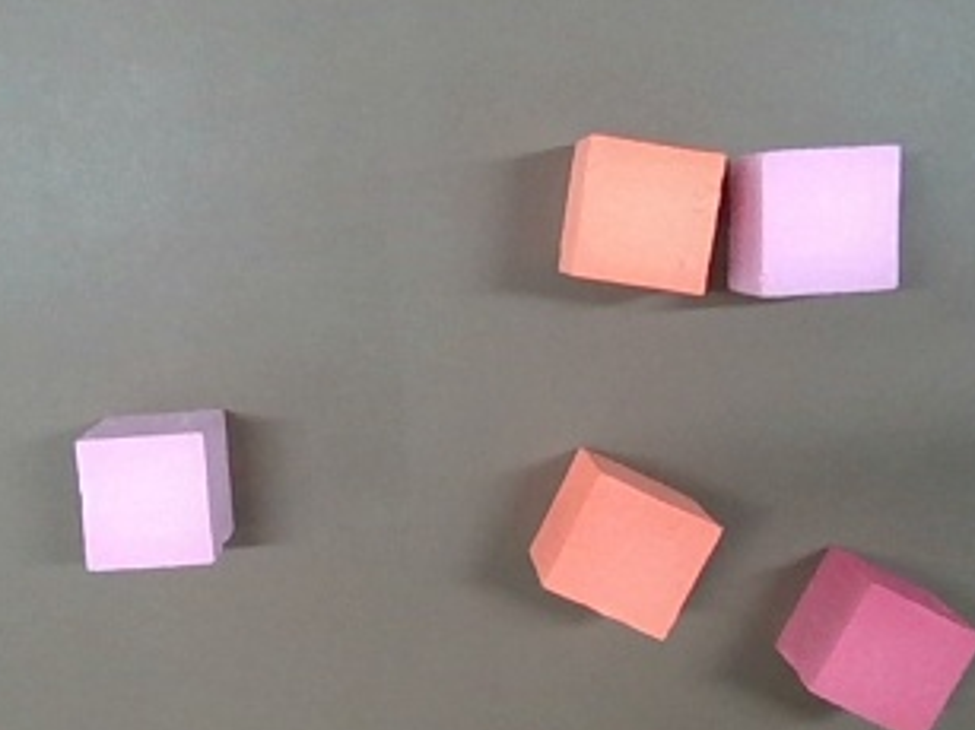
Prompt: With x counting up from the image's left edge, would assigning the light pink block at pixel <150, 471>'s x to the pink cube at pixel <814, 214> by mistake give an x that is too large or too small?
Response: too small

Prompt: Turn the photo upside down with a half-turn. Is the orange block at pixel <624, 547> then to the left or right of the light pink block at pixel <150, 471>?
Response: left

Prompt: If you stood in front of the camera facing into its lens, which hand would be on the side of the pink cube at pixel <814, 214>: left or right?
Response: left

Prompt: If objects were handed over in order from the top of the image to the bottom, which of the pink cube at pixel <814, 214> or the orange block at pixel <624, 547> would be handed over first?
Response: the pink cube

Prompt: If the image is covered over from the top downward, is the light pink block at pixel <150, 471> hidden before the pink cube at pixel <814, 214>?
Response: no

